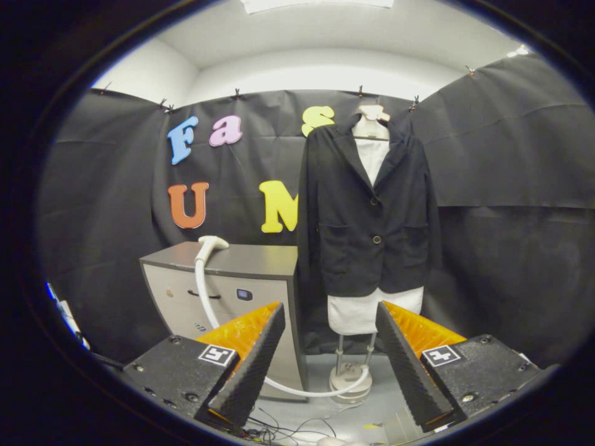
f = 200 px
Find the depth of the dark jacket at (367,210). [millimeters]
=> It's about 539mm away.
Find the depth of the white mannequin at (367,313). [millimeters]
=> It's about 515mm away.
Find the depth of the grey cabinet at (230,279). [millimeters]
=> It's about 455mm away.
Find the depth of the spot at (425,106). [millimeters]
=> It's about 774mm away.
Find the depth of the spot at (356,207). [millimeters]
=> It's about 540mm away.
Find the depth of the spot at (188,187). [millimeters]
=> It's about 1051mm away.
